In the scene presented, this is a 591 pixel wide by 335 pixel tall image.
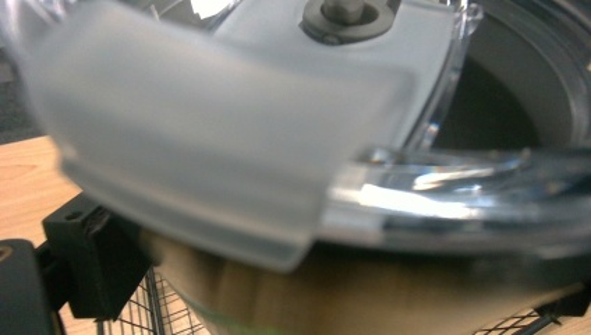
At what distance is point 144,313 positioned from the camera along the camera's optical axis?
0.686 ft

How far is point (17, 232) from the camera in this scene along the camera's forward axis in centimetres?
23.8

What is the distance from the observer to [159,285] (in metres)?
0.221

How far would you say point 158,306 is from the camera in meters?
0.211

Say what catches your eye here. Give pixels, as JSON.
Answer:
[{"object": "jar", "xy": [446, 210]}]

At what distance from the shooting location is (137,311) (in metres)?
0.209

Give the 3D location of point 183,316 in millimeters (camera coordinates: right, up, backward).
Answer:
(-77, -104, -209)

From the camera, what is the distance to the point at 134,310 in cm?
21.0

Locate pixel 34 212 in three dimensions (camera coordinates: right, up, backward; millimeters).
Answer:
(-217, -38, -249)

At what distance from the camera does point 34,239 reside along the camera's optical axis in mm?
235

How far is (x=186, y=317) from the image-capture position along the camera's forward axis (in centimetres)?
20.8
